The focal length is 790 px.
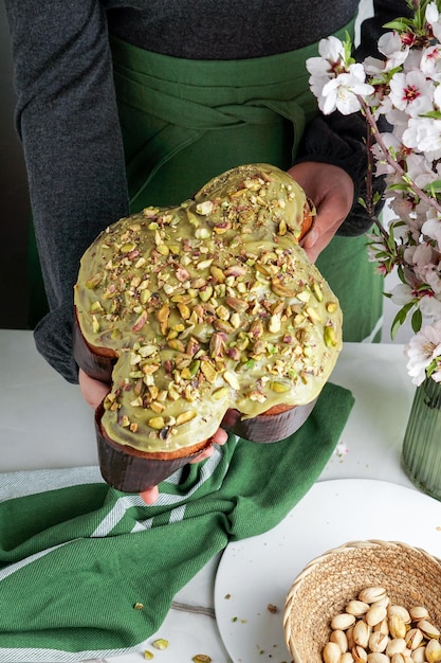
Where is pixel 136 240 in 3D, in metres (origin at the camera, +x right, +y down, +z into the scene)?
(-0.07, -0.08, 0.66)

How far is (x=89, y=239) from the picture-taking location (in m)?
0.86

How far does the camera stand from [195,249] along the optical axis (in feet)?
2.13

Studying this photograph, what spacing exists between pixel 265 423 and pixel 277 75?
53 cm

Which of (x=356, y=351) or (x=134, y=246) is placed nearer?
(x=134, y=246)

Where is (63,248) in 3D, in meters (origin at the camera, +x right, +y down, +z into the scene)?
(-0.17, -0.09, 0.85)

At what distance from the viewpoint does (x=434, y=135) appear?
592 millimetres

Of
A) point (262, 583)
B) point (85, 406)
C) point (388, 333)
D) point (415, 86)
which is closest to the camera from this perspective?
point (415, 86)

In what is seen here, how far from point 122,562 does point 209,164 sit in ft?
1.73

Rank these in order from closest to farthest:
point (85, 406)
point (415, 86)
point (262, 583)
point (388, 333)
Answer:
1. point (415, 86)
2. point (262, 583)
3. point (85, 406)
4. point (388, 333)

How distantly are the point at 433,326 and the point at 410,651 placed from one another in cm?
32

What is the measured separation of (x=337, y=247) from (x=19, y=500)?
57 centimetres

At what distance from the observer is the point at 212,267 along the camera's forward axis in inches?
25.0

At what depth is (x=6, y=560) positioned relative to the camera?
0.85m

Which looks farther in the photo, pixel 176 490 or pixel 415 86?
pixel 176 490

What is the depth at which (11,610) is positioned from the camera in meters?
0.79

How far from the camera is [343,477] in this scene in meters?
0.97

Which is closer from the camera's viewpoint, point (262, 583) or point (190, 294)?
point (190, 294)

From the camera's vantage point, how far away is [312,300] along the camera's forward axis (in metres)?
0.63

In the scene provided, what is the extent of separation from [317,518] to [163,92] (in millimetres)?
554

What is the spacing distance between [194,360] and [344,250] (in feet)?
2.05

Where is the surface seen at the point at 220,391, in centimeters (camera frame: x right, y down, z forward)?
(0, 5, 60)

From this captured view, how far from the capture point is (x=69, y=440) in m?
1.01
